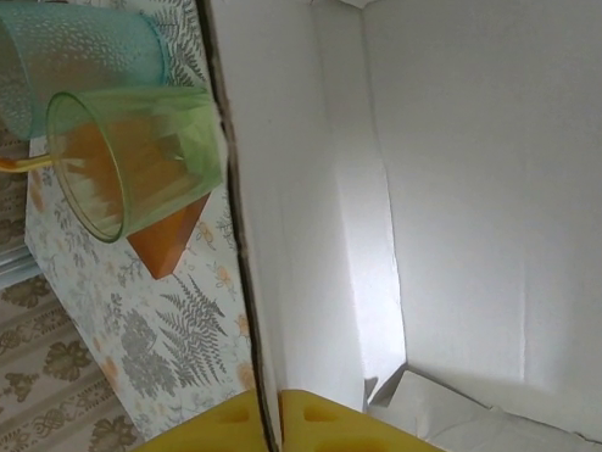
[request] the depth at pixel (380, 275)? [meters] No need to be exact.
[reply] 0.22 meters
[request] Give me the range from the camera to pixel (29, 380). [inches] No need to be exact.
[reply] 27 inches
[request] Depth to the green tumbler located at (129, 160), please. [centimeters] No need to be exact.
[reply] 23 centimeters
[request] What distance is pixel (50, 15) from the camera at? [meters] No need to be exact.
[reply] 0.26 meters
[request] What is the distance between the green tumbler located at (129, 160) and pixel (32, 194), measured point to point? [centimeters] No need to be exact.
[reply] 46 centimeters
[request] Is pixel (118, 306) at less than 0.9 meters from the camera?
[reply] Yes
